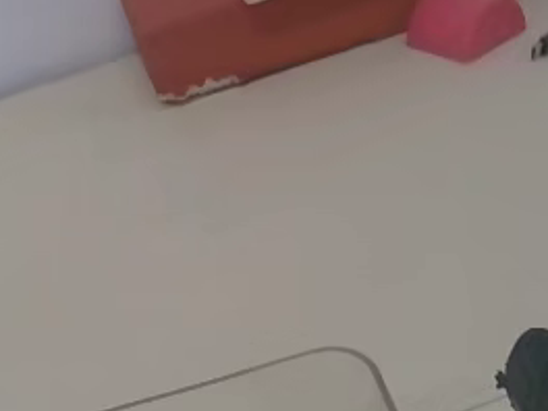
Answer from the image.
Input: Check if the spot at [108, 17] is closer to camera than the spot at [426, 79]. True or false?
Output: false
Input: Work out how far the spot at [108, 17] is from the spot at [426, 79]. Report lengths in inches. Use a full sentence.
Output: Going straight from the spot at [108, 17] to the spot at [426, 79] covers 9.7in.
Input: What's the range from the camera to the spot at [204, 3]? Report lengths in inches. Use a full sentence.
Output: The range from the camera to the spot at [204, 3] is 19.5in.
